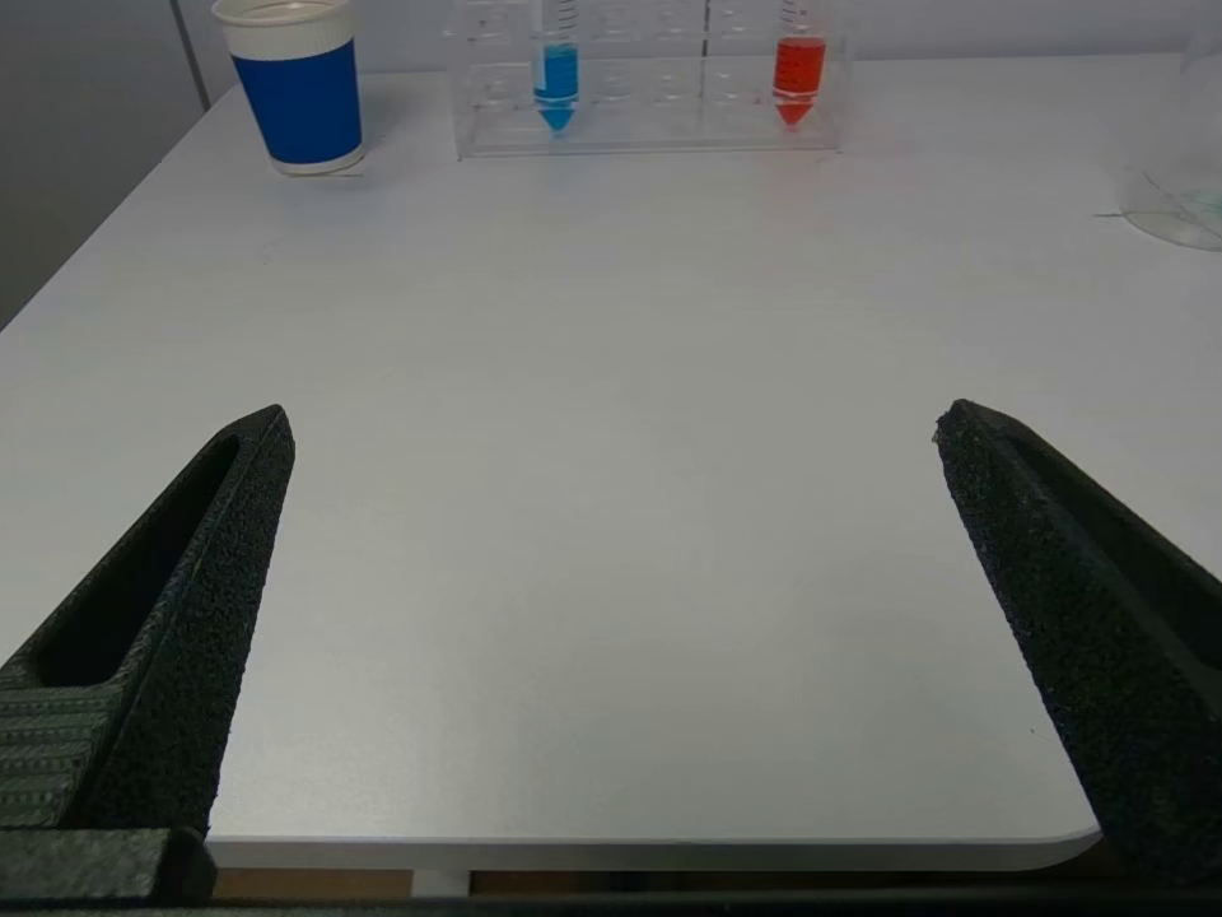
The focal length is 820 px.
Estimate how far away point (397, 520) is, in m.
0.29
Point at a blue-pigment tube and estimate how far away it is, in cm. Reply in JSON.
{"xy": [560, 112], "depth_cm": 50.5}
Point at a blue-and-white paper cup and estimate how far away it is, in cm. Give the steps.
Pixel: (306, 84)
Edge pixels: (244, 89), (357, 80)
Span in pixels = √((357 − 244)² + (89 − 80)²) = 113 px
Physical span ≈ 6.4 cm
Depth = focal length × physical span / span in pixels = 820 × 6.4 / 113 = 46.4 cm
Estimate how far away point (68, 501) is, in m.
0.30
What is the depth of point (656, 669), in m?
0.24
